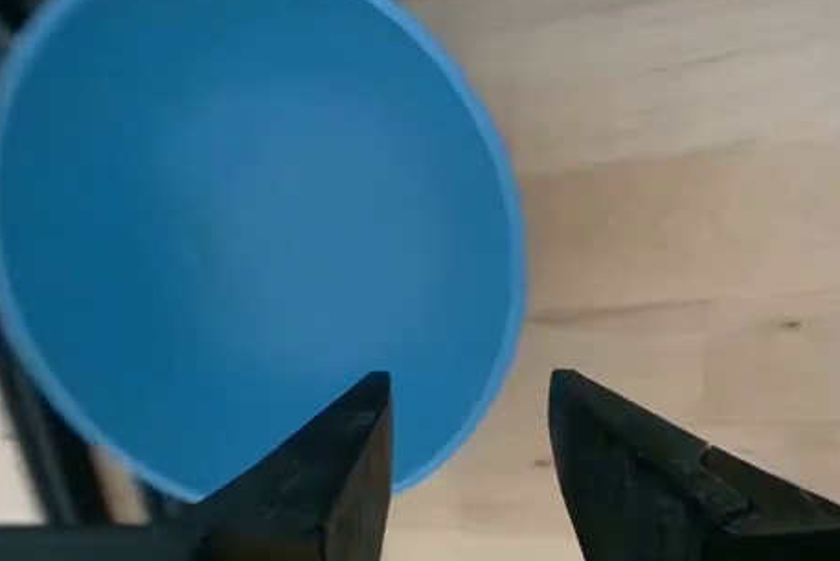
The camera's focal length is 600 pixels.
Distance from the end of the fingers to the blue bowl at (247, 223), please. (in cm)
~12.9 centimetres.

